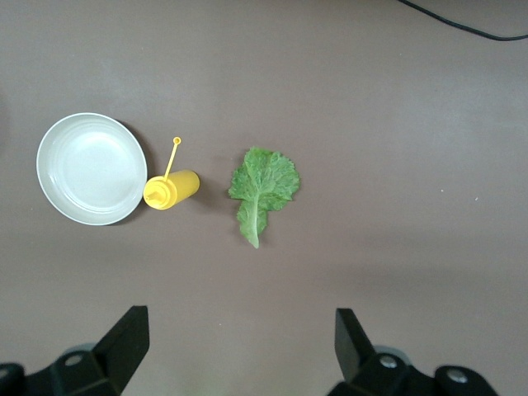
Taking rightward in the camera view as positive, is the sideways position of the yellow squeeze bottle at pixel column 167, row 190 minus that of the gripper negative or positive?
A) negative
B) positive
A
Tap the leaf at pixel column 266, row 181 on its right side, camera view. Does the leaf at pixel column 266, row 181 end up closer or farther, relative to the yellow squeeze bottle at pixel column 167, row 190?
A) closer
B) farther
A
